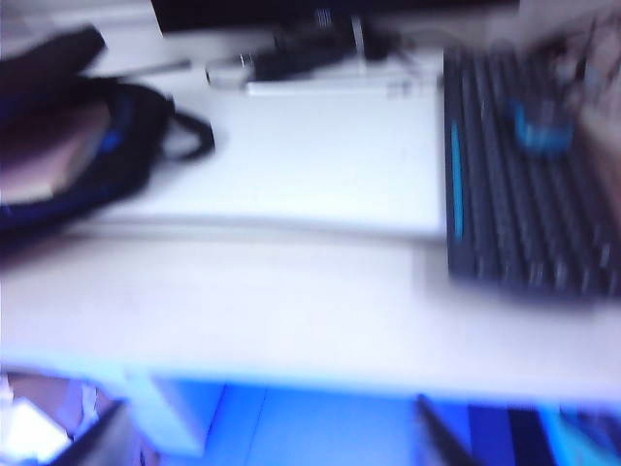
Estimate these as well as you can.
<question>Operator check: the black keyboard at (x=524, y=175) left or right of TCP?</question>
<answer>right</answer>
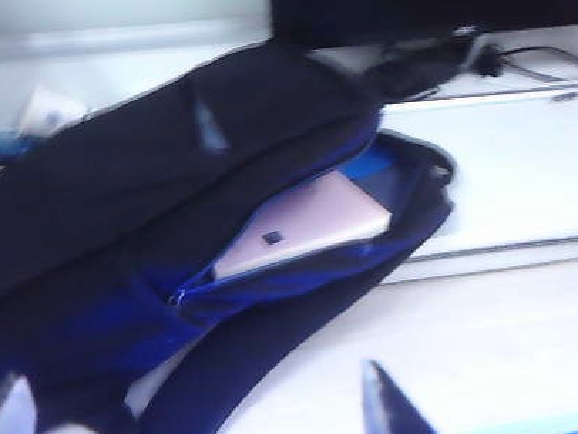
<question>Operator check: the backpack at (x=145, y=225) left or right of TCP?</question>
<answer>left</answer>
